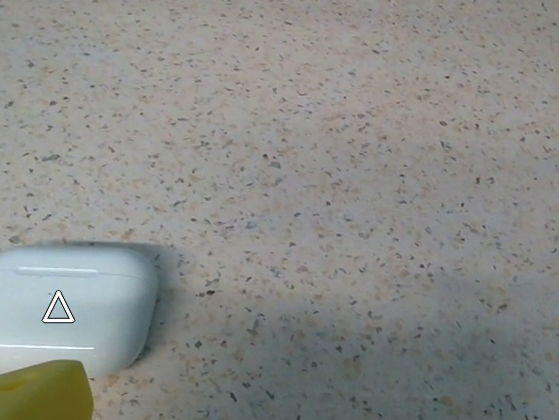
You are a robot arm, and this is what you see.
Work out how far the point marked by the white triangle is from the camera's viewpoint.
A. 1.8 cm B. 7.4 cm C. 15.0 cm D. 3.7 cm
C.
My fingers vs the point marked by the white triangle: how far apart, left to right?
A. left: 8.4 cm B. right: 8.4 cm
A.
